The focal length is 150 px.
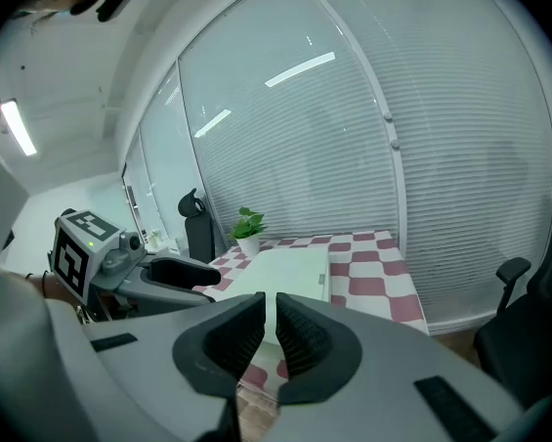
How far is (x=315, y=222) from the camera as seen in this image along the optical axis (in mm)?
706

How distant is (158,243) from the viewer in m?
1.43

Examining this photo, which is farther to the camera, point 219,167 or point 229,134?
point 219,167

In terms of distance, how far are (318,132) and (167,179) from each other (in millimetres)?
1369

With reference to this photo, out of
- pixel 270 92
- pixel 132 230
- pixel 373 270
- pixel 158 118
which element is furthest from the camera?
pixel 132 230

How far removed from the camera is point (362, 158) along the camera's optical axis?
0.53 metres

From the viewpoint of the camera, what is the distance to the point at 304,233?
750mm

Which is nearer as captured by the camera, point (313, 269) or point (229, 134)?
point (313, 269)

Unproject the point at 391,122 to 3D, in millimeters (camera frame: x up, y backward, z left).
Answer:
(363, -411, -435)

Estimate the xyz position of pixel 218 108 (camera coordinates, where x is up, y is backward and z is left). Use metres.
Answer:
(0.684, -0.722, 0.342)

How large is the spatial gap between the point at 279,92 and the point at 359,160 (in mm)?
481

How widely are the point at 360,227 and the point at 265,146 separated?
1.946 feet

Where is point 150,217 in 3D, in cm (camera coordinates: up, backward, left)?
(4.5, -169.7, 176.9)

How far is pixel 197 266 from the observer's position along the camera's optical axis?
0.18 metres

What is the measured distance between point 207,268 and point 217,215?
35.11 inches

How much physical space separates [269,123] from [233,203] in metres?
0.51

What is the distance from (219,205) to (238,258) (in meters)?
0.46

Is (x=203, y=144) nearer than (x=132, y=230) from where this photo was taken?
Yes

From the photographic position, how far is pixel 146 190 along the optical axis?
1546 mm

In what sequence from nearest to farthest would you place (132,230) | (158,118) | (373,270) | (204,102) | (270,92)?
(373,270)
(270,92)
(204,102)
(158,118)
(132,230)

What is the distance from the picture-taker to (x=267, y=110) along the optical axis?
2.034ft

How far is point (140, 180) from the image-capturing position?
5.192 ft

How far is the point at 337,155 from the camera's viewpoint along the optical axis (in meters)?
0.57
